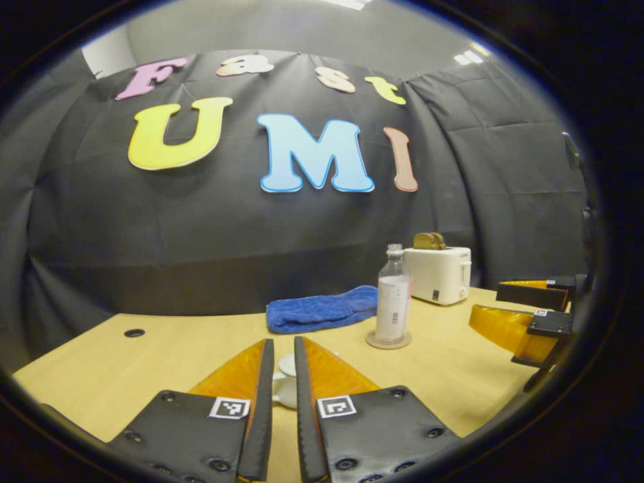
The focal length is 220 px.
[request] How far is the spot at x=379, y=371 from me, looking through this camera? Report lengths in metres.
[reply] 0.263
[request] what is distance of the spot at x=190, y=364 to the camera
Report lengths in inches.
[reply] 10.1
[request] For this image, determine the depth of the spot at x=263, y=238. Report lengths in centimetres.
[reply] 57.0
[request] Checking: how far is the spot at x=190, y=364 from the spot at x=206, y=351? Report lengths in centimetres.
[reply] 6.1
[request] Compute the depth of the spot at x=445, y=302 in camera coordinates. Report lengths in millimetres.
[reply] 510
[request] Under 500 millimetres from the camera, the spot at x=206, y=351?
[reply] yes
